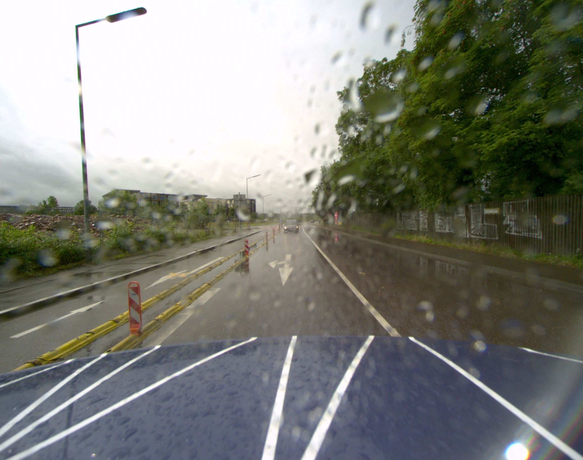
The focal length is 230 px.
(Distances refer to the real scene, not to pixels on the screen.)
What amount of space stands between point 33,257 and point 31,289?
1.88 m

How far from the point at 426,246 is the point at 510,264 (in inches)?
157

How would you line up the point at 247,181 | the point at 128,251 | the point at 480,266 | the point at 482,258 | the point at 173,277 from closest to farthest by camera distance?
the point at 173,277 → the point at 482,258 → the point at 480,266 → the point at 128,251 → the point at 247,181

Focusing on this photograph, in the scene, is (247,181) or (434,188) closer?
(434,188)

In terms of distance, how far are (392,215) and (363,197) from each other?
142 inches

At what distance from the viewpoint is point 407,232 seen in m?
15.2

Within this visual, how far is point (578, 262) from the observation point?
6.41m

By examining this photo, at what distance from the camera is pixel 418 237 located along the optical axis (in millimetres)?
14391

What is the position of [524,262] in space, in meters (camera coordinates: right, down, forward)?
(7.65, 1.06, 7.38)

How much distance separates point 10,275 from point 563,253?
16.0m

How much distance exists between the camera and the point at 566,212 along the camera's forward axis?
263 inches

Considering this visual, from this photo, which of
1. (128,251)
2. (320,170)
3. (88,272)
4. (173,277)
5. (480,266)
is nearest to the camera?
(173,277)

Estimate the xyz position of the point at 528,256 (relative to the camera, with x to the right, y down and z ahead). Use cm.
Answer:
(788, 88, 744)

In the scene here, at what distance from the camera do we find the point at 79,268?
8.04 m

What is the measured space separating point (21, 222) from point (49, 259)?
47.3ft

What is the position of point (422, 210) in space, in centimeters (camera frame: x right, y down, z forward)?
(801, -122, 1372)

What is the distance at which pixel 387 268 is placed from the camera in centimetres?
771

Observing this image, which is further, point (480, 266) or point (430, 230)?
point (430, 230)

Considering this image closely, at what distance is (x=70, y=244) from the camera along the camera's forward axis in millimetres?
8509

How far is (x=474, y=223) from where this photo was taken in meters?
9.82

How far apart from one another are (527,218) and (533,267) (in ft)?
6.11

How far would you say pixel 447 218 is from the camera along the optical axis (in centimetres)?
1165

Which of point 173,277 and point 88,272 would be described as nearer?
point 173,277
